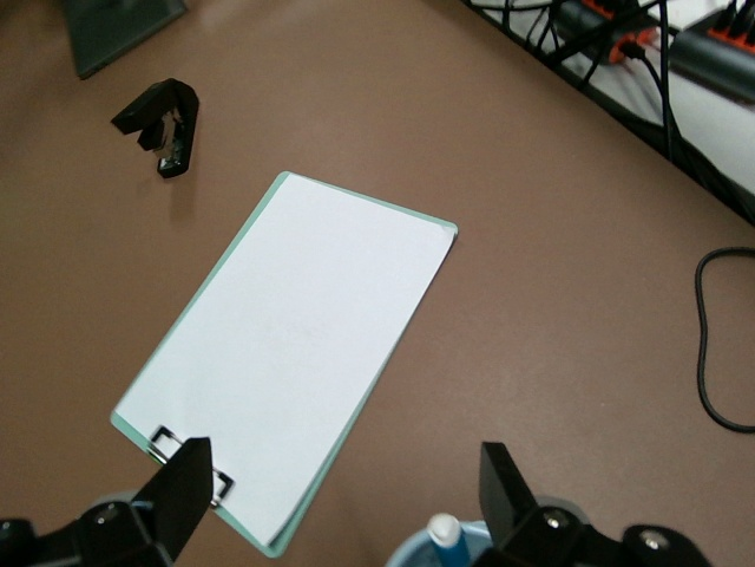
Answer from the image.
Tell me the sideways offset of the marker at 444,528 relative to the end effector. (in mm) 41 right
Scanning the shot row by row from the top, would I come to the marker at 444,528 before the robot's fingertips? no
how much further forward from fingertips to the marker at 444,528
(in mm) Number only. 40
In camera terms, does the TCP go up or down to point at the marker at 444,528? down
